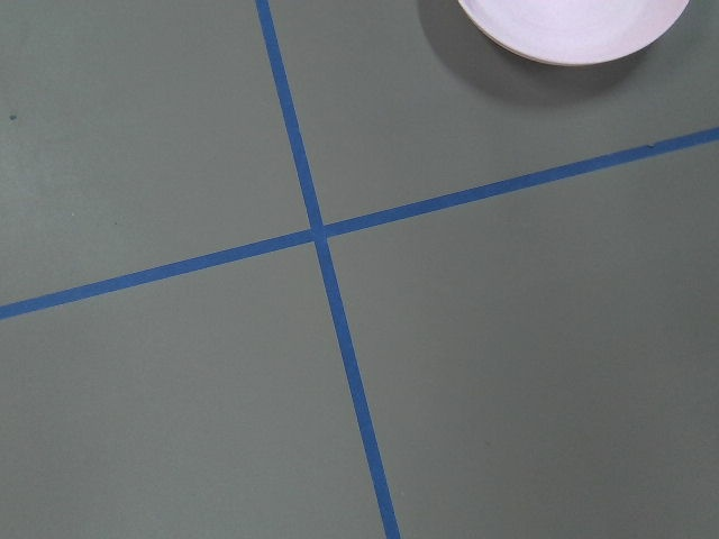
Q: Need depth of the spot at pixel (74, 480) from the camera. A rough figure will do.
A: The scene depth at the spot at pixel (74, 480) is 391mm.
Q: Taking depth into account, what's the distance between the spot at pixel (455, 88) and the spot at pixel (20, 472)? A rough figure will do.
A: The straight-line distance between the spot at pixel (455, 88) and the spot at pixel (20, 472) is 446mm.
Q: What's the distance from my viewpoint to the spot at pixel (299, 100)? A rough figure will do.
A: In this image, the depth of the spot at pixel (299, 100) is roughly 415mm.
Q: How far is the spot at pixel (312, 275) to the spot at pixel (84, 409)? A rough figure will do.
A: From the spot at pixel (312, 275) to the spot at pixel (84, 409) it is 200mm.
Q: How far away from the viewer does the spot at pixel (312, 275) sit? A rough figure will do.
A: Looking through the camera, the spot at pixel (312, 275) is about 402mm away.
Q: How far away does the spot at pixel (20, 472) sit from the point where this was shot? A rough figure will do.
A: The camera is separated from the spot at pixel (20, 472) by 392mm.
Q: How far away from the viewer does the spot at pixel (84, 409) sit? A rough figure will do.
A: Measured from the camera, the spot at pixel (84, 409) is 395mm away.
